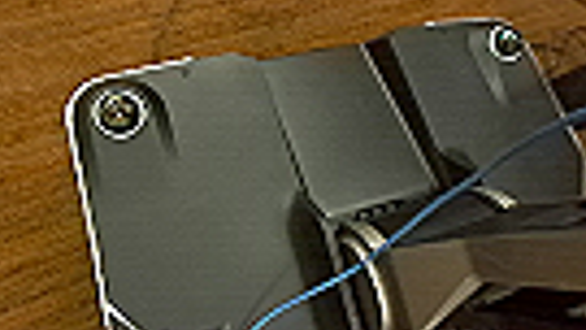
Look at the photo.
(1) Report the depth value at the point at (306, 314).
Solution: Close to 0.388 meters.
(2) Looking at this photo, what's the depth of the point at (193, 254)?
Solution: Approximately 0.399 meters.
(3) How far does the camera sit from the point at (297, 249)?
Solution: The point at (297, 249) sits about 0.416 meters away.
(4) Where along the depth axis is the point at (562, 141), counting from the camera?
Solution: Close to 0.587 meters.
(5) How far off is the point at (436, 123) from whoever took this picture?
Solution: I'd say 0.533 meters.
